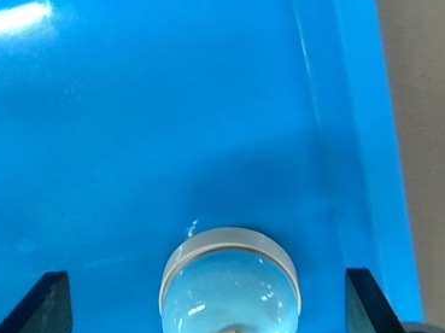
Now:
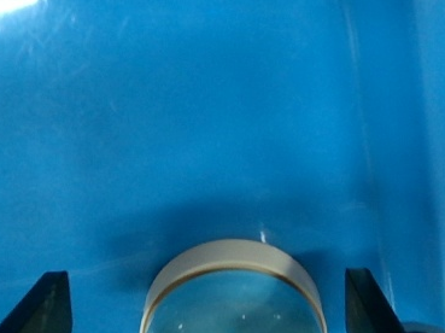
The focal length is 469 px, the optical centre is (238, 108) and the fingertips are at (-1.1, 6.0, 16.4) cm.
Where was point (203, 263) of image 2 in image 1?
[204, 245]
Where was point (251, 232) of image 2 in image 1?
[240, 221]
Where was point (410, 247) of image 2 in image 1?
[355, 225]
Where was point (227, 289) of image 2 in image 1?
[223, 263]
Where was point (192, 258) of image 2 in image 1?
[197, 242]
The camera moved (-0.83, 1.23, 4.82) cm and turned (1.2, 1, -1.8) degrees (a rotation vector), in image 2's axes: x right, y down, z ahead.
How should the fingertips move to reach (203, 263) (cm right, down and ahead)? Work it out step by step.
In image 1: (204, 245)
Lens distortion: small, but the parallax is too slight for a reliable depth
Estimated depth ≈ 15.4 cm
Right of the camera = (x - centre x) × depth / focal length = (203 - 238) × 15.4 / 469 = -1.1 cm
Down from the camera = (y - centre y) × depth / focal length = (263 - 108) × 15.4 / 469 = 5.1 cm
Offset = (right, down, depth) - fingertips = (-1.1, 5.1, 15.4) - (-1.1, 6.0, 16.4) = (0.0, -0.9, -1.0) cm
Between the fingers? yes
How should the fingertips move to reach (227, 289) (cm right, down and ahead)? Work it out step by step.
In image 1: (223, 263)
Lens distortion: small
With the camera's turn undone = (223, 263) rotated by (-1.2, -1, 1.8) degrees = (210, 273)
Parallax in x = 210 - 227 = -17 px
Pixels from centre = 210 - 238 = -28 px
Depth = (focal length × move right - pixels from centre × move ahead) / parallax = (469 × (-0.83) - (-28) × 4.82) / (-17) = (-389.27 - (-134.96)) / (-17) = -254.31 / (-17) = 15.0 cm
Right of the camera = (x - centre x) × depth / focal length = (227 - 238) × 15.0 / 469 = -0.4 cm
Down from the camera = (y - centre y) × depth / focal length = (289 - 108) × 15.0 / 469 = 5.8 cm
Offset = (right, down, depth) - fingertips = (-0.4, 5.8, 15.0) - (-1.1, 6.0, 16.4) = (0.7, -0.2, -1.4) cm
Between the fingers? yes
